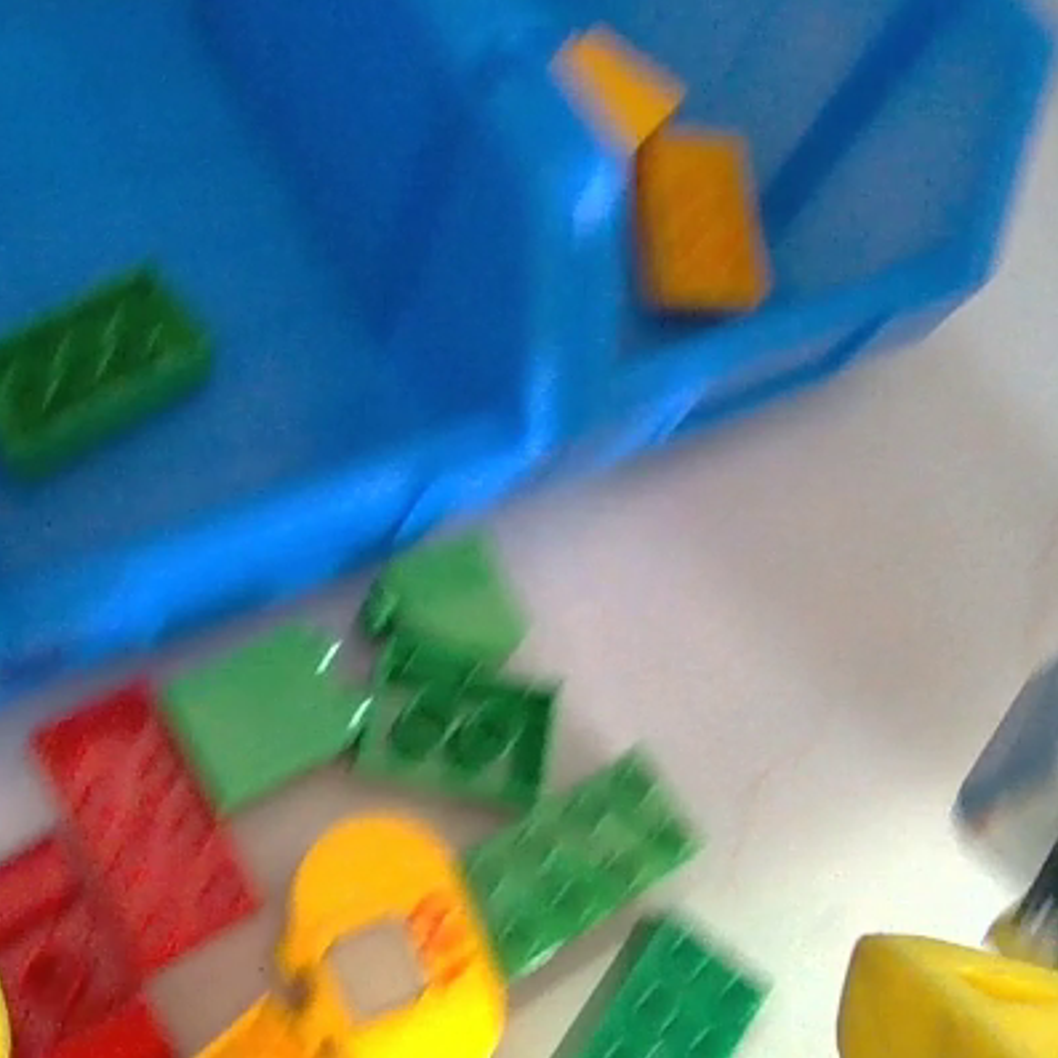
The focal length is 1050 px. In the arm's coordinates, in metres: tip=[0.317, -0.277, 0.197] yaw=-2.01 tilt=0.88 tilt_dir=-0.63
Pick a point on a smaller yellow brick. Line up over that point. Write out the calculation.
Smaller yellow brick: at (624, 91)
Where the gripper would land: (269, 1030)
Gap right in the image ≈ 0.098 m
Gap up in the image ≈ 0.278 m
Image right, in the arm's axes = (cos(yaw), sin(yaw)) = (cos(-2.01), sin(-2.01)) = (-0.425, -0.905)
Image up, in the arm's axes = (-sin(yaw), cos(yaw)) = (0.905, -0.425)
Move = gap right * image right + gap up * image up = 0.098 * (-0.425, -0.905) + 0.278 * (0.905, -0.425) = (0.210, -0.207) m
Goal = tip + move = (0.317, -0.277) + (0.210, -0.207) = (0.527, -0.484) m
Length of the move = sqrt(0.210^2 + (-0.207)^2) = 0.295 m
Lined up before moving (within 0.02 m)? 0.295 >= 0.02, so no
